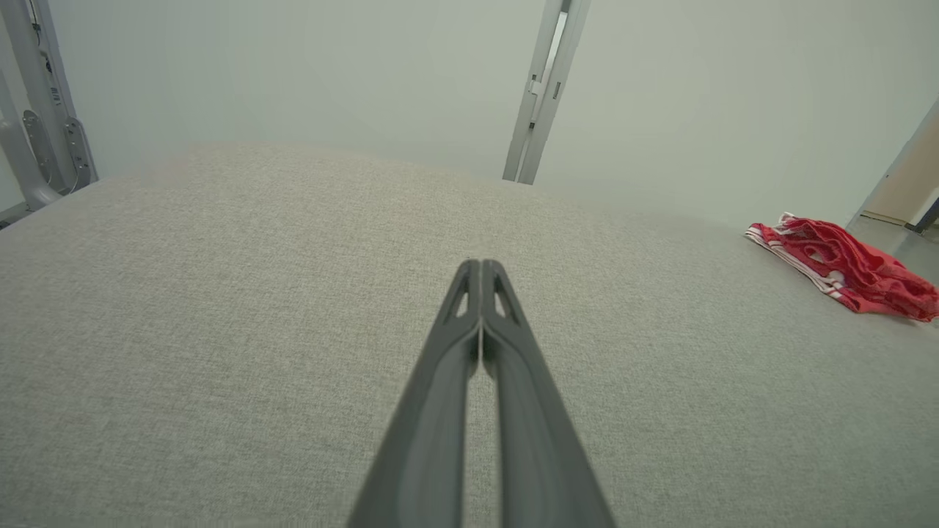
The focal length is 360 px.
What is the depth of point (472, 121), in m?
0.811
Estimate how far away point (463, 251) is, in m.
0.332
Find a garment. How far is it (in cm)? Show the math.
Location: (859, 276)
Endpoints: (829, 294), (860, 242)
Span in pixels = √((860 − 829)² + (294 − 242)²) = 61 px
Real span ≈ 7.4 cm
Depth = focal length × real span / span in pixels = 360 × 7.4 / 61 = 43.7 cm
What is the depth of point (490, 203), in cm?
43.6
